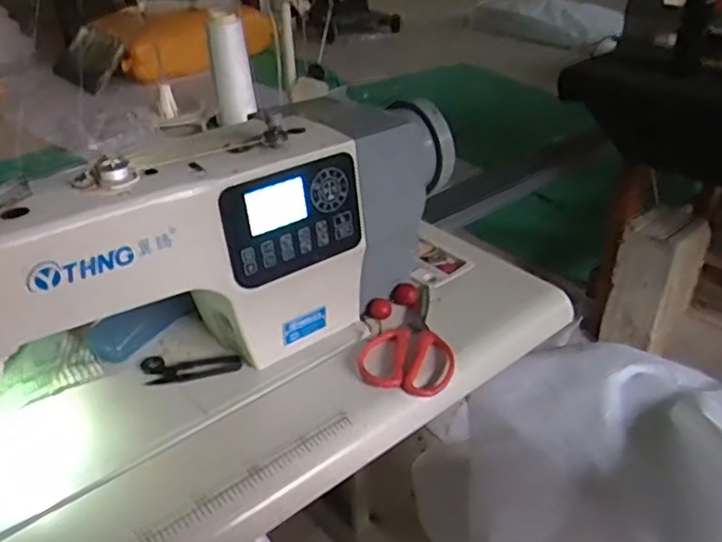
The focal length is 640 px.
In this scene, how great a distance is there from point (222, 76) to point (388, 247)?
0.412 m

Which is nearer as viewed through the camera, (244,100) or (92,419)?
(92,419)

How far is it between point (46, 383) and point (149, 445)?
0.146 meters

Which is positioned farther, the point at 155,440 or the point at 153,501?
the point at 155,440

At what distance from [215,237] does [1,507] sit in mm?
290

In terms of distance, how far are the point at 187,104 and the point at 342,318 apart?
0.581 m

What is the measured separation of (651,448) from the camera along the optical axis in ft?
2.755

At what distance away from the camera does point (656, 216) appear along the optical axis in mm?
1677

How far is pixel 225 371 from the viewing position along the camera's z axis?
70.1 cm

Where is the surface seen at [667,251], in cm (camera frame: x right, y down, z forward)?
(79.7, -5.0, 167.4)

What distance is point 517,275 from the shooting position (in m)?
0.845

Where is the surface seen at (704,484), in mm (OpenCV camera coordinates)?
(405, 251, 758)

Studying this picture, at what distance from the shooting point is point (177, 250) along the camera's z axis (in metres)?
0.566

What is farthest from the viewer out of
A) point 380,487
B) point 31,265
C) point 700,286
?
point 700,286

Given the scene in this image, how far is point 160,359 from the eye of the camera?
0.703 meters

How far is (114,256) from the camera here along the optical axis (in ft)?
1.762

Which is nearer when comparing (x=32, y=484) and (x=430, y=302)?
(x=32, y=484)

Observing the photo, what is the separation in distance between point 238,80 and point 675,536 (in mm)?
870

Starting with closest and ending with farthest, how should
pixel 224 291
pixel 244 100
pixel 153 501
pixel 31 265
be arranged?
pixel 31 265 → pixel 153 501 → pixel 224 291 → pixel 244 100

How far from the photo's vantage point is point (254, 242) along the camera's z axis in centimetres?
61.1

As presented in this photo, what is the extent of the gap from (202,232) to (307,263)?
12.4 cm

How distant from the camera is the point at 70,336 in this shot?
0.731m

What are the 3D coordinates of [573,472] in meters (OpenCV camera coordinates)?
(0.289, 0.273, 0.874)
